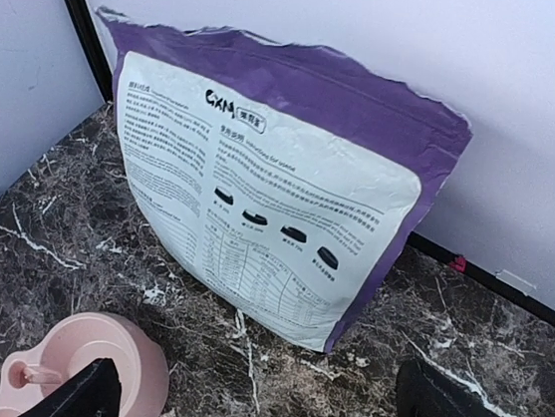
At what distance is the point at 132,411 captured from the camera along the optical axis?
27.6 centimetres

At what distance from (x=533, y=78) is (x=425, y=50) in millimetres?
106

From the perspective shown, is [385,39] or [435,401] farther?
[385,39]

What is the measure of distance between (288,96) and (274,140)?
29mm

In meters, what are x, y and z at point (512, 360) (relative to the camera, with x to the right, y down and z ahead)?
(0.301, 0.190, 0.334)

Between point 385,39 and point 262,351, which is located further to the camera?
point 262,351

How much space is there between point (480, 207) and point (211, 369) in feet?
1.20

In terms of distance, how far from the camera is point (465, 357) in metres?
0.34

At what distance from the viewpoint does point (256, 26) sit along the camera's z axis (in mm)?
371

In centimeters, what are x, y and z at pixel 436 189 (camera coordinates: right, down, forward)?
(7.8, -0.9, 15.5)

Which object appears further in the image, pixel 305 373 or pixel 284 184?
pixel 305 373

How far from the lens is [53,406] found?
0.06m

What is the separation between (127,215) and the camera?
46.8cm

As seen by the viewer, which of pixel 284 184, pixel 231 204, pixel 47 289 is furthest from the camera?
pixel 47 289

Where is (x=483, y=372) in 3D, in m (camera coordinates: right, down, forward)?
(0.253, 0.196, 0.330)

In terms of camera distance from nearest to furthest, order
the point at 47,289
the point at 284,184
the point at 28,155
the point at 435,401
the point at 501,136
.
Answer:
the point at 435,401 → the point at 284,184 → the point at 501,136 → the point at 47,289 → the point at 28,155

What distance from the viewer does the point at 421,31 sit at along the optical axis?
27.0 centimetres

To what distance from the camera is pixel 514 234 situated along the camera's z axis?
1.170 ft

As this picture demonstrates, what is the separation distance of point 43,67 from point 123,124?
452 mm

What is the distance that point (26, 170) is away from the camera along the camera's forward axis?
0.57m

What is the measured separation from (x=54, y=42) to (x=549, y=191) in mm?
813

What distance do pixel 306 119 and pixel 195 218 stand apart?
135 millimetres

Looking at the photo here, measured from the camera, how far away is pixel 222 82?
0.635 feet
